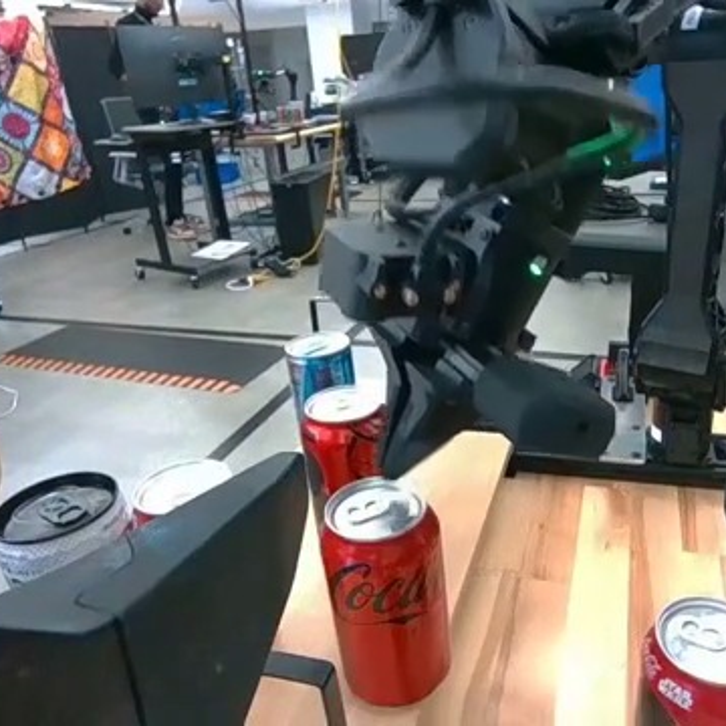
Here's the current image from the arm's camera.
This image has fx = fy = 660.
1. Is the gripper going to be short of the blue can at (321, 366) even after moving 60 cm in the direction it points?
No.
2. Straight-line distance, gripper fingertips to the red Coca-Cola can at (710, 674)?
24.4 cm.
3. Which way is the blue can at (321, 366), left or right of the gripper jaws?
Left.
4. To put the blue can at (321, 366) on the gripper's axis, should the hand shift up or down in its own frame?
Down.
